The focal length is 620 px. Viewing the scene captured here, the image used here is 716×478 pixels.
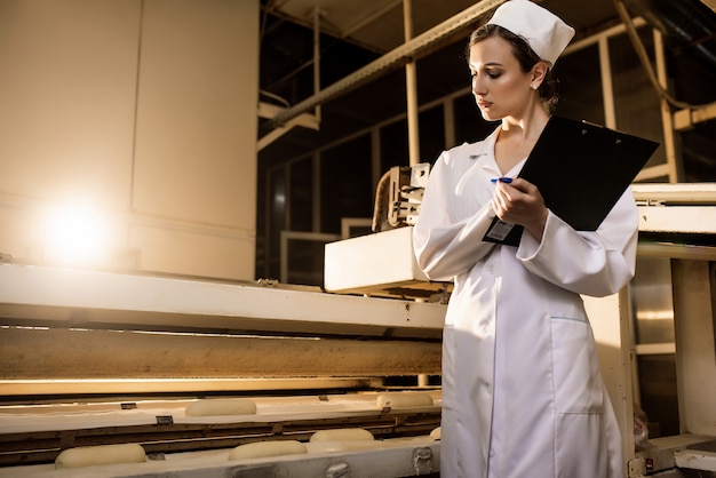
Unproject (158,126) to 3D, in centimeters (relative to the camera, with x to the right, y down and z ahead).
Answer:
(-119, -67, 372)

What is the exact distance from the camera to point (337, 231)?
702cm

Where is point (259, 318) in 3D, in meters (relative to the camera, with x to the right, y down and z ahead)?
(-0.24, 0.20, 1.54)

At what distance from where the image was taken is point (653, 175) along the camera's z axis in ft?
13.8

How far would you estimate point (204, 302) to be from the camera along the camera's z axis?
1445mm

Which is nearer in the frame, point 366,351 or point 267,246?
point 366,351

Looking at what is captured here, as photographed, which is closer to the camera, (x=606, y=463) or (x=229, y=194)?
(x=606, y=463)

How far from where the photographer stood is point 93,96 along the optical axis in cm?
349

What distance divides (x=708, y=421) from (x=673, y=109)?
2.63 metres

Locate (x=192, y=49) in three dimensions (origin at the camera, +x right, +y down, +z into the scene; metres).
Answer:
(-1.05, -1.20, 3.96)

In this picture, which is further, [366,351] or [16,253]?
[16,253]

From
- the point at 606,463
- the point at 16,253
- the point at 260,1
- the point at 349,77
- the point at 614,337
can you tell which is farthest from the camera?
the point at 260,1

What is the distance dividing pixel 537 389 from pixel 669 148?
3.47 meters

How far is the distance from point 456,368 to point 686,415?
4.30 feet

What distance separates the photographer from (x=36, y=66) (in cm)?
332

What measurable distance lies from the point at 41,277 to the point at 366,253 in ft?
3.32

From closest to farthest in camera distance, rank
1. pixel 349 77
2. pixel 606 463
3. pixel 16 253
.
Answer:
pixel 606 463
pixel 16 253
pixel 349 77

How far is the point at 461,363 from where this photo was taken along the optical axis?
49.4 inches

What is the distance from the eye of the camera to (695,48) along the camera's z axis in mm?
4102

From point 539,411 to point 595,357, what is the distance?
0.17 meters

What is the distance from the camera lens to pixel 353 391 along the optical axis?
2.38 meters

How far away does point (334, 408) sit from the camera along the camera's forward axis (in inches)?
71.2

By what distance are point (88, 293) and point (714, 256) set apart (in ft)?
5.82
